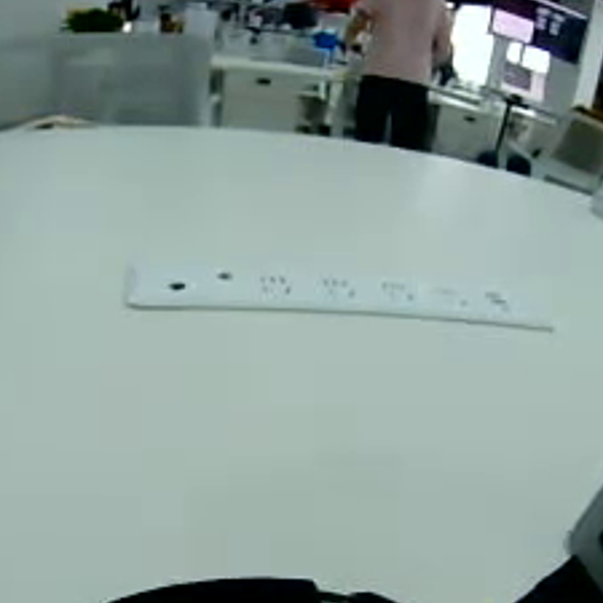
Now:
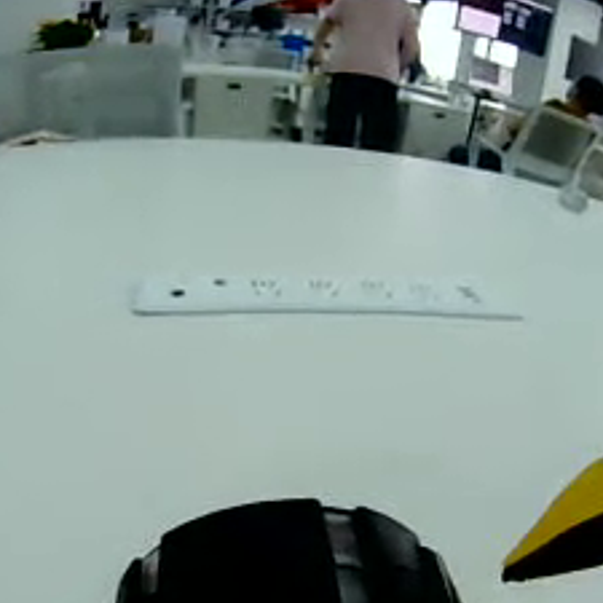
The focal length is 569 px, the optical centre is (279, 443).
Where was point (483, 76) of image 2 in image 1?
[515, 81]
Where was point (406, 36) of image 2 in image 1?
[439, 38]
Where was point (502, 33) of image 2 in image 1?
[535, 39]
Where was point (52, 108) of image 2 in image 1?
[75, 95]
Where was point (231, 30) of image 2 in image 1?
[263, 27]
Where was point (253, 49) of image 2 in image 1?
[284, 46]
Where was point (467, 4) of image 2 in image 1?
[501, 8]
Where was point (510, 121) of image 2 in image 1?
[540, 129]
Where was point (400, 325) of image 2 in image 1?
[420, 331]
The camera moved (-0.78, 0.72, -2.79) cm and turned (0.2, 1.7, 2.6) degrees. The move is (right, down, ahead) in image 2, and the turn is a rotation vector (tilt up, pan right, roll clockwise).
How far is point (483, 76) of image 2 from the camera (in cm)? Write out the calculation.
Same point in image 1: (515, 81)
Lens distortion: too large to triangulate
Depth ≈ 353.0 cm
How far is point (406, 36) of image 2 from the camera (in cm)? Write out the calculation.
Same point in image 1: (439, 38)
Lens distortion: too large to triangulate
Depth ≈ 250.5 cm
